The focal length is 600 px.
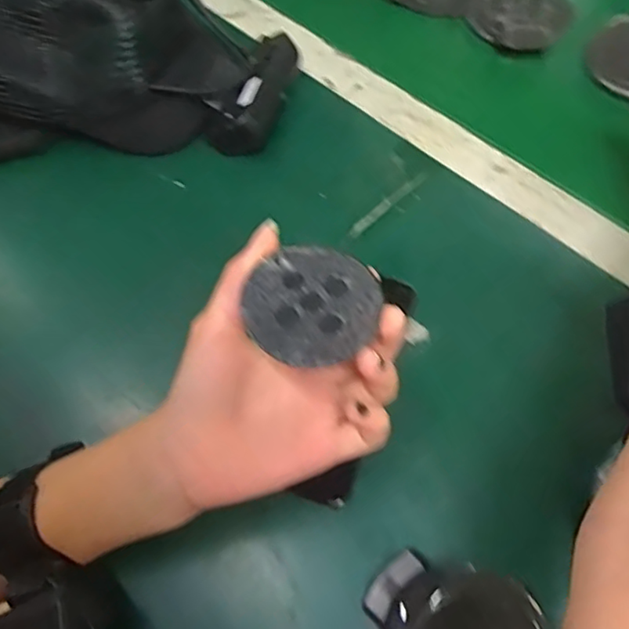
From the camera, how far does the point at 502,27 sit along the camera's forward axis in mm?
514

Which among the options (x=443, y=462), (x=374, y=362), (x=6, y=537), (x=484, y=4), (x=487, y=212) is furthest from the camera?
(x=484, y=4)

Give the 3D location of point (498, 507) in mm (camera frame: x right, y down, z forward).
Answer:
(112, 118, 369)

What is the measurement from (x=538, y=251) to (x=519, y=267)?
0.060ft

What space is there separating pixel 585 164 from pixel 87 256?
0.463 m

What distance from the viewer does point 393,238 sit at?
442 millimetres

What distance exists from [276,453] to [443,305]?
0.193m

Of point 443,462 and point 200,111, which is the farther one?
point 200,111

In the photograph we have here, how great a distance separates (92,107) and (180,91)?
0.069m

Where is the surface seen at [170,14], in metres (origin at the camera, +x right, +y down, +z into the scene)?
(-0.110, -0.229, 0.458)

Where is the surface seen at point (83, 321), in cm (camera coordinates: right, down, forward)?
(-22.3, 0.7, 58.2)

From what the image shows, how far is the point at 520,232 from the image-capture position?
435 mm

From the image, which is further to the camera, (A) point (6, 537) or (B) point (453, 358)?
(B) point (453, 358)

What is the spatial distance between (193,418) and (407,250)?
0.222 metres

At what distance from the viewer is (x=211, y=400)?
27.8cm

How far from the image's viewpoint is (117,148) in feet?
1.594

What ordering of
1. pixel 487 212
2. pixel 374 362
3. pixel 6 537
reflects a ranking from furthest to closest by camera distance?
pixel 487 212
pixel 6 537
pixel 374 362

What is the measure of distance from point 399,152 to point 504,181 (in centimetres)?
8.3

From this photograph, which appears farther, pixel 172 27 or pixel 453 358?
pixel 172 27

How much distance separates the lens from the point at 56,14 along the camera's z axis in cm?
42.6

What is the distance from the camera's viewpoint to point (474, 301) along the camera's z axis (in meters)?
0.419

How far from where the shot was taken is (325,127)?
48.5 cm

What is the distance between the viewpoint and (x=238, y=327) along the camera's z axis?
11.02 inches
